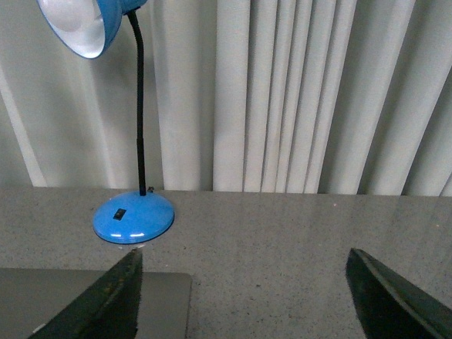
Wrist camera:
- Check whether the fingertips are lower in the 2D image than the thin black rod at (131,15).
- Yes.
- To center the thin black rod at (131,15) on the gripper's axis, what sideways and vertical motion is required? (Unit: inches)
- Left: 4.8 in and up: 2.6 in.
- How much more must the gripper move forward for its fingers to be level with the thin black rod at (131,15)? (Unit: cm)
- 40.0 cm.
